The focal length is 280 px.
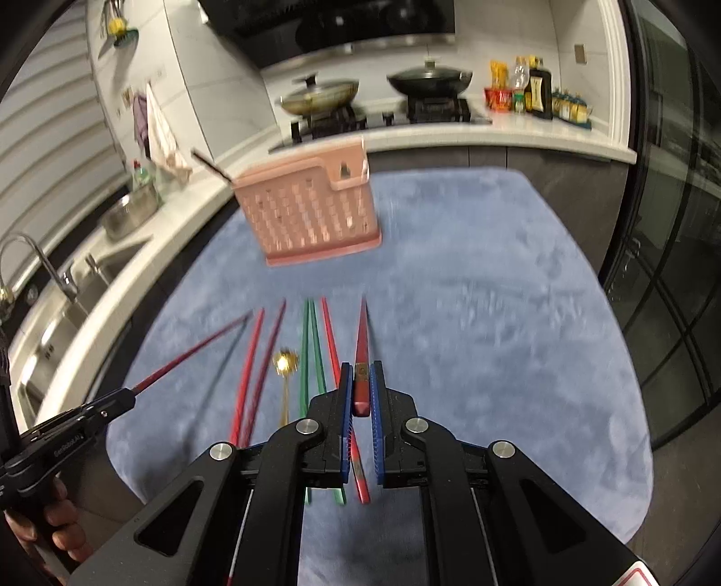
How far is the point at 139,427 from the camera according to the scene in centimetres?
26.2

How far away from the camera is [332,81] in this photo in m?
0.807

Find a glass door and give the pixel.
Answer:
(676,271)

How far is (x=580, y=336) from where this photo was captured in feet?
0.760

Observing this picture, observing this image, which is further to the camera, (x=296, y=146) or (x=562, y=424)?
(x=296, y=146)

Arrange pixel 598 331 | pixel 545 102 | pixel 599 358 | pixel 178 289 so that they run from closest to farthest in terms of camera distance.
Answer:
pixel 599 358, pixel 598 331, pixel 178 289, pixel 545 102

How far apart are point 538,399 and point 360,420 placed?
164 millimetres

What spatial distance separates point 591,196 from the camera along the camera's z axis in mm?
663

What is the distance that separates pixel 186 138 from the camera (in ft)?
2.307

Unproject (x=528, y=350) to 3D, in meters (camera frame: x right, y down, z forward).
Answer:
(0.165, 0.046, 0.240)

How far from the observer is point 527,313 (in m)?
0.269

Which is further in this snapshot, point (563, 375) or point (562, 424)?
point (563, 375)

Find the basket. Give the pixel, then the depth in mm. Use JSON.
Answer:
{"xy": [311, 217], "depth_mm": 362}

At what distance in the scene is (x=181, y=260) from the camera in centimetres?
54.6

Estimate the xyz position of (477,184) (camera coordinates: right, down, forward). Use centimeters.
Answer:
(22.9, -23.7, 48.7)

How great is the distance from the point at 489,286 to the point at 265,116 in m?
1.304

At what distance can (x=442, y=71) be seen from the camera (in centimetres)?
69.5

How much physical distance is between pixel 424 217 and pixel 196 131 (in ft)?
2.749

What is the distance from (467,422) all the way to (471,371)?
0.051 meters
